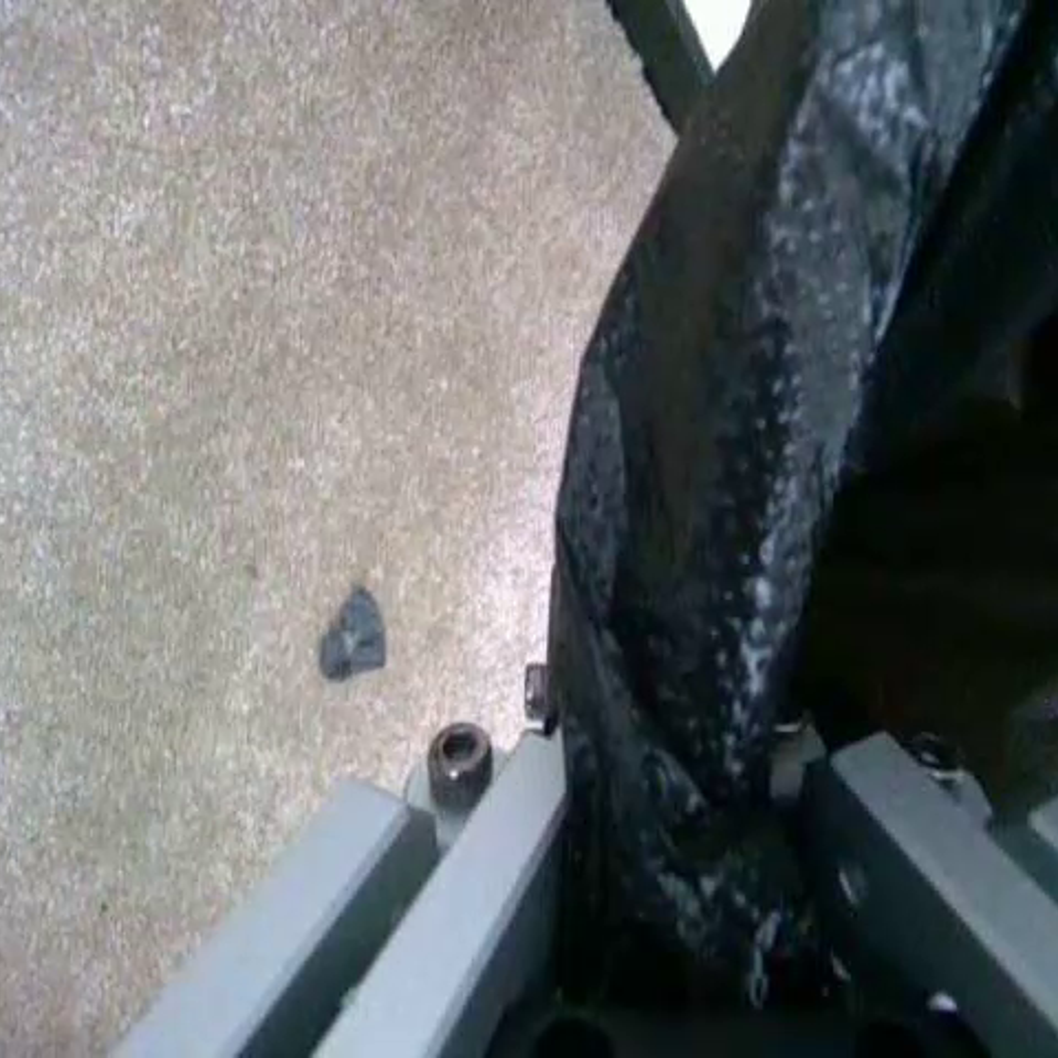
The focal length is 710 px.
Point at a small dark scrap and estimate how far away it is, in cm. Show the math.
Position in the image: (351, 631)
Endpoints: (325, 632), (384, 632)
Apparent span = 384 - 325 = 59 px
Real span ≈ 3.8 cm
Distance from the camera = focal length × real span / apparent span = 710 × 3.8 / 59 = 45.7 cm
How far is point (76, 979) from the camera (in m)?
0.365
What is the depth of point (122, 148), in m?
0.305
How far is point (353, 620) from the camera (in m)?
0.439
